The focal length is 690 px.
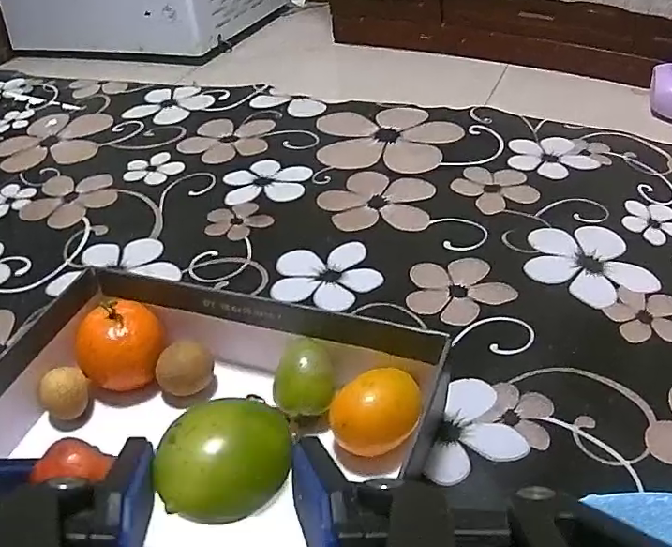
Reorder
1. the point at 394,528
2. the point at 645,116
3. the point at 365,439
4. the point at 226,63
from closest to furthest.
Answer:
the point at 394,528 → the point at 365,439 → the point at 645,116 → the point at 226,63

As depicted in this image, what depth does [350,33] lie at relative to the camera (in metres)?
1.909

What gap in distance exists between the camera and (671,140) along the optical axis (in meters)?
1.409

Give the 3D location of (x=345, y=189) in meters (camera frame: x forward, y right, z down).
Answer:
(0.442, 0.006, -0.053)

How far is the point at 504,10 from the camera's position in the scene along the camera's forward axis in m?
1.652

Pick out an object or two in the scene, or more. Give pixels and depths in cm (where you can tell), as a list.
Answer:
- green fruit (223, 460): 13.5 cm
- red fruit (70, 460)

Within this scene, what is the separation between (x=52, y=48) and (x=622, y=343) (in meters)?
2.174

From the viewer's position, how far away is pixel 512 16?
1652 millimetres

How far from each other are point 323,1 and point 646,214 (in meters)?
2.063

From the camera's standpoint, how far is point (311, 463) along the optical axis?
12.7 cm

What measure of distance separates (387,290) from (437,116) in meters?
0.204

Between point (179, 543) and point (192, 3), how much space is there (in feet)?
5.828

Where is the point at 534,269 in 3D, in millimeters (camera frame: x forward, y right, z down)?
(365, 107, -2)

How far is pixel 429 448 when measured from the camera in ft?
0.863

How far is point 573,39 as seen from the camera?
1.615 metres

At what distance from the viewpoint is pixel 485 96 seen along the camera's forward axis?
1605mm

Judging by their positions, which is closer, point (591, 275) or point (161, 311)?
point (161, 311)

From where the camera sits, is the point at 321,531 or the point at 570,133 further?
the point at 570,133
